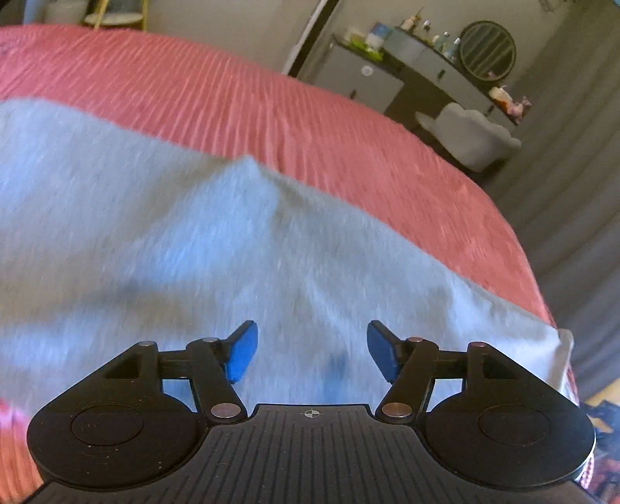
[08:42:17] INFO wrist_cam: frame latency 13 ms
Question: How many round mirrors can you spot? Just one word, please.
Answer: One

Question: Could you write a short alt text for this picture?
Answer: A black gripper with blue-tipped fingers hovers over a light blue-grey cloth spread on a bed, with a vanity and chair behind.

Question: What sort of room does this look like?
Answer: A bedroom

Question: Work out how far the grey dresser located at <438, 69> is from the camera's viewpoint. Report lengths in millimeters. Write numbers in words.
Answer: one thousand one hundred thirty-four millimetres

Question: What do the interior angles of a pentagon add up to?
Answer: The interior angles of a pentagon add up to 540 degrees.

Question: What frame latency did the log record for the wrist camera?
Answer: The log recorded a frame latency of 13 ms.

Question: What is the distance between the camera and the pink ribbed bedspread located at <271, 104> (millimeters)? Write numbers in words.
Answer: three hundred seventy-seven millimetres

